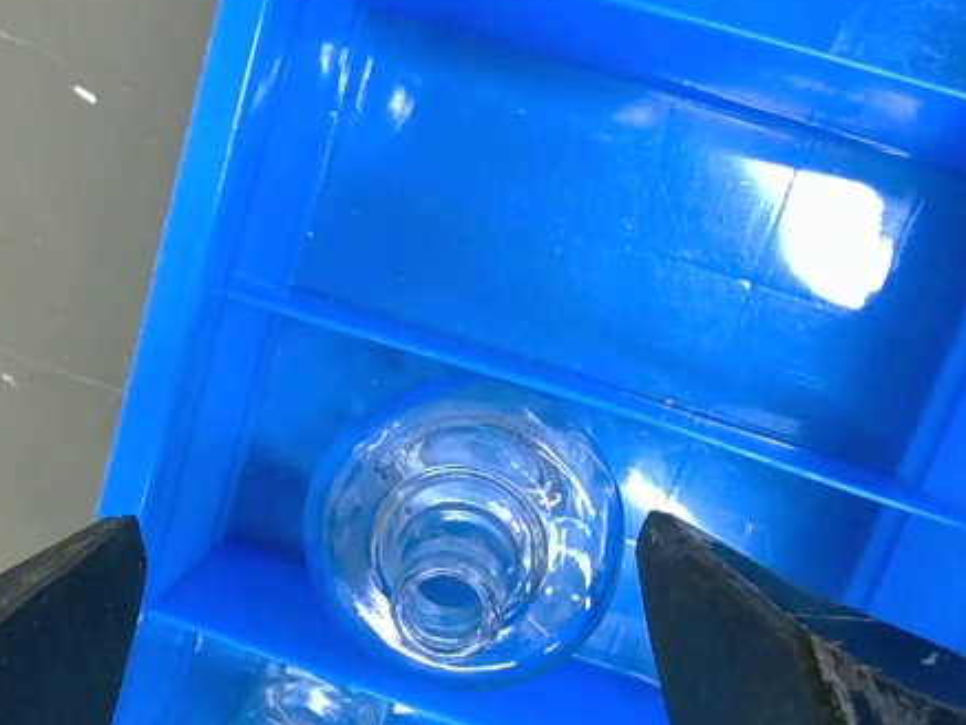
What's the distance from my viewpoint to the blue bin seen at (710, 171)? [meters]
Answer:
0.232 metres
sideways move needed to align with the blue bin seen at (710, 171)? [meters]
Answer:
Right 0.087 metres
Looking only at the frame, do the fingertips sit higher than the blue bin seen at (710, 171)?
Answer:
No
